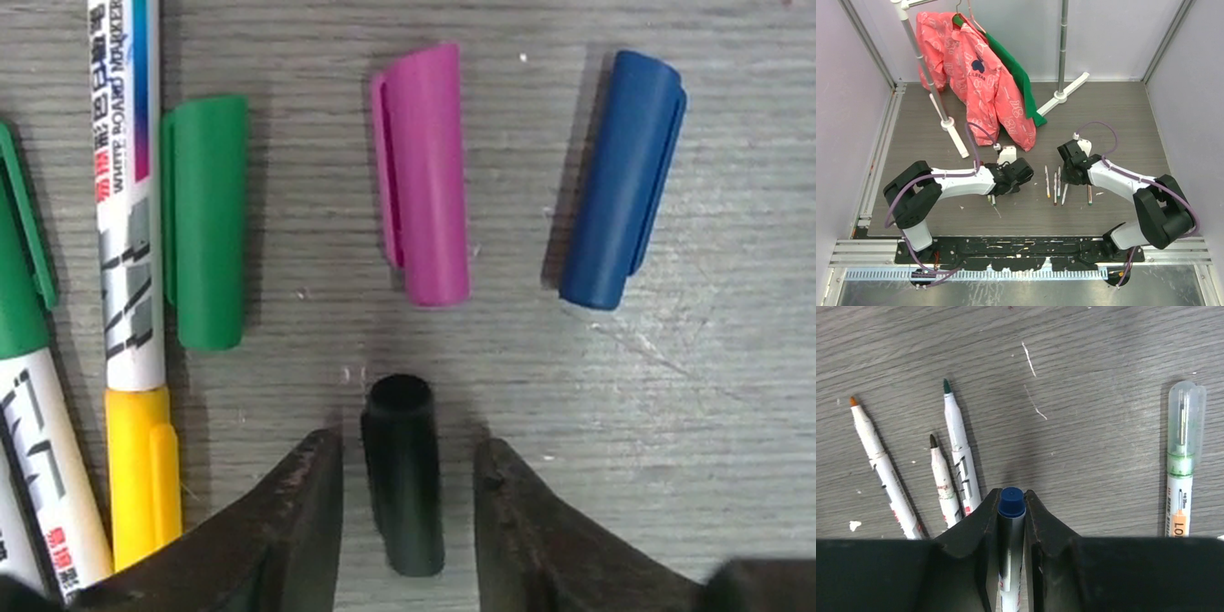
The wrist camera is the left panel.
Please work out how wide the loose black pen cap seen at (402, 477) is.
~0.5in.

